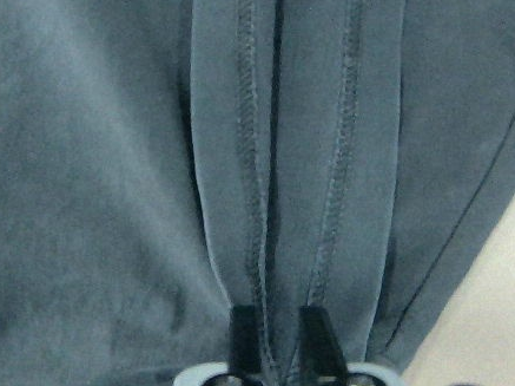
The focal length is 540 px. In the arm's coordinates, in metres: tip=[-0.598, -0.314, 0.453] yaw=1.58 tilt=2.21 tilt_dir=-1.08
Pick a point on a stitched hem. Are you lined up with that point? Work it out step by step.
Stitched hem: at (305, 155)
Spot straight below the gripper: (278, 343)
Gap right in the picture ≈ -0.014 m, after correcting for the viewing angle (in raw pixels, the point is right of the landing spot)
Gap up in the picture ≈ -0.065 m, after correcting for the viewing angle (in raw pixels, the point is above the landing spot)
Picture right, in the arm's axes = (cos(yaw), sin(yaw)) = (cos(1.58), sin(1.58)) = (-0.009, 1.000)
Picture up, in the arm's axes = (-sin(yaw), cos(yaw)) = (-1.000, -0.009)
Move = gap right * picture right + gap up * picture up = -0.014 * (-0.009, 1.000) + (-0.065) * (-1.000, -0.009) = (0.065, -0.013) m
Goal = tip + move = (-0.598, -0.314) + (0.065, -0.013) = (-0.533, -0.327) m
Distance to move = sqrt(0.065^2 + (-0.013)^2) = 0.066 m
Lined up (within 0.02 m)? 0.066 >= 0.02, so no
